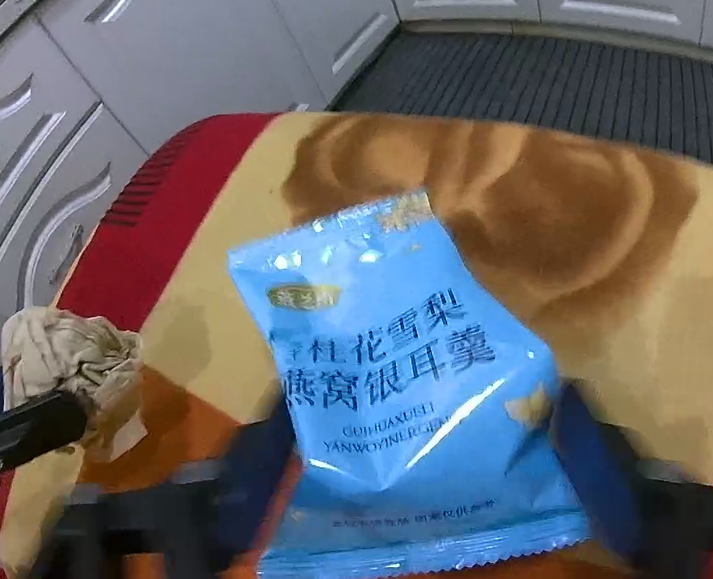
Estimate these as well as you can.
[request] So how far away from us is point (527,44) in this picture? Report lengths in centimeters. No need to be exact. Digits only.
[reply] 100
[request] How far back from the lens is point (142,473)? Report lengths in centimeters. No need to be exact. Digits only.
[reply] 17
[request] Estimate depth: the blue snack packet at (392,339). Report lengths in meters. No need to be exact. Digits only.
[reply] 0.11
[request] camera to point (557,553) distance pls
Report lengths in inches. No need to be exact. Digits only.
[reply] 4
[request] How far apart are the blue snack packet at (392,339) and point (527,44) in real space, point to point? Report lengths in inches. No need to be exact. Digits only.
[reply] 48
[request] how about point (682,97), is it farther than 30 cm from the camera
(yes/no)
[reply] Yes.
